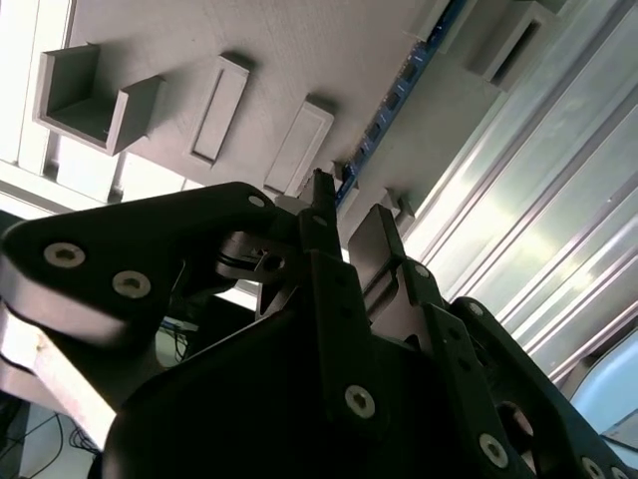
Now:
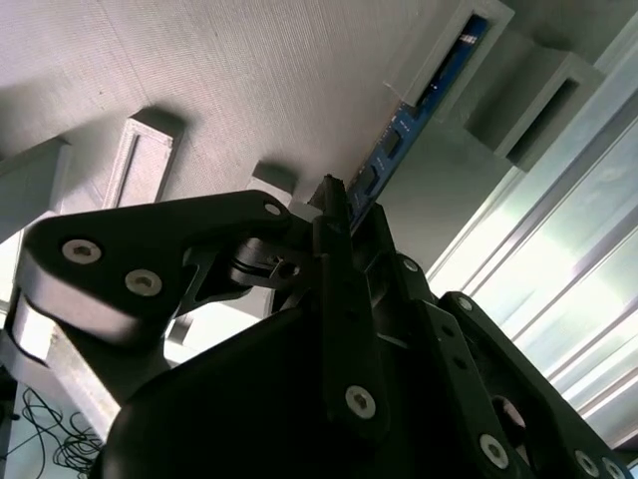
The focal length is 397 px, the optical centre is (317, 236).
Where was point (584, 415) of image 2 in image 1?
[564, 322]
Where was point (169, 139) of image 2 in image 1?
[247, 72]
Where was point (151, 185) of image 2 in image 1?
[226, 115]
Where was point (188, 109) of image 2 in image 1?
[257, 52]
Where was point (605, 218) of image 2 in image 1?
[572, 141]
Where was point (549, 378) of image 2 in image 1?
[534, 287]
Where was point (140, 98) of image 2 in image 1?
[222, 44]
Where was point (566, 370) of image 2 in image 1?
[547, 279]
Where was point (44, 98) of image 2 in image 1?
[150, 44]
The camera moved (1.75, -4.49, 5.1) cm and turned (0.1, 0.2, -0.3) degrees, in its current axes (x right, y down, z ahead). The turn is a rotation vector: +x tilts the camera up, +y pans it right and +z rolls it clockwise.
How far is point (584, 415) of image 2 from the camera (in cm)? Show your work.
In image 1: (564, 322)
Lens distortion: small
Without the rotation = (564, 322) rotated by (-0.1, -0.2, 0.3) degrees = (562, 324)
Disparity in y = 324 − 415 = -91 px
Pixels from centre = 324 − 236 = 88 px
Depth = (focal length × move down − pixels from centre × move ahead) ÷ disparity = (397 × (-4.49) − 88 × 5.1) ÷ (-91) = (-1782.53 − 448.8) ÷ (-91) = -2231.33 ÷ (-91) = 24.5 cm
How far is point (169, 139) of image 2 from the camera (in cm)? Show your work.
In image 1: (247, 72)
Lens distortion: small
Without the rotation = (247, 72) rotated by (-0.1, -0.2, 0.3) degrees = (246, 72)
Disparity in x = 246 − 169 = 77 px
Pixels from centre = 246 − 317 = -71 px
Depth = (focal length × move right − pixels from centre × move ahead) ÷ disparity = (397 × 1.75 − (-71) × 5.1) ÷ 77 = (694.75 − (-362.1)) ÷ 77 = 1056.85 ÷ 77 = 13.7 cm
